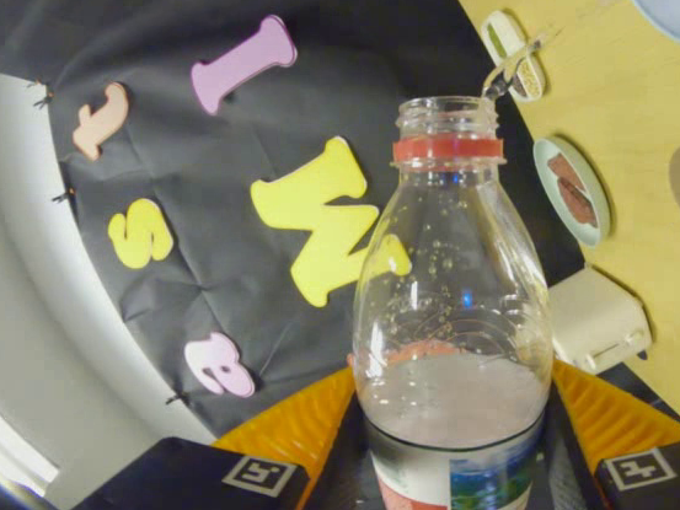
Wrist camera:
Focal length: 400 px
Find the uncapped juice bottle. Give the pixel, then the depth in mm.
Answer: [453, 328], 93 mm
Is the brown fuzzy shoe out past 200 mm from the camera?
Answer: The camera can't see the brown fuzzy shoe from here.
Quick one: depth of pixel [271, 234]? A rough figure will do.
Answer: 952 mm
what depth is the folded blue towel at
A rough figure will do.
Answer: There isn't a folded blue towel in this view.
